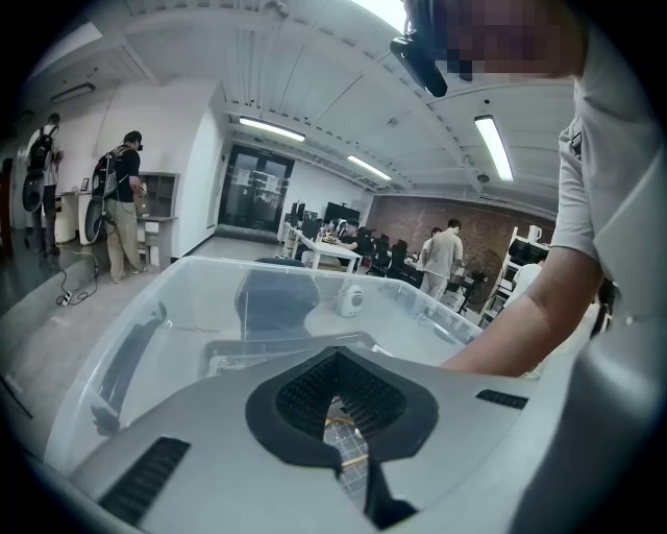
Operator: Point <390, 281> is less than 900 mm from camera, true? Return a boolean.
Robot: True
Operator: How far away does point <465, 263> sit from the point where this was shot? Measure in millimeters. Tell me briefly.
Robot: Looking through the camera, point <465, 263> is about 2720 mm away.
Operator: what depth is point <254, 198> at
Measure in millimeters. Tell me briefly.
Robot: The distance from the camera to point <254, 198> is 4218 mm.
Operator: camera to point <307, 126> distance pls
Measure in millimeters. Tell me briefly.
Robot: The z-distance from the camera to point <307, 126> is 2515 mm.
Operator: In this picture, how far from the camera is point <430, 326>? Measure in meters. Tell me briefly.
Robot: Measured from the camera, point <430, 326> is 0.41 m away.
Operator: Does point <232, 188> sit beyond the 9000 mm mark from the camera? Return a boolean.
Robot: False
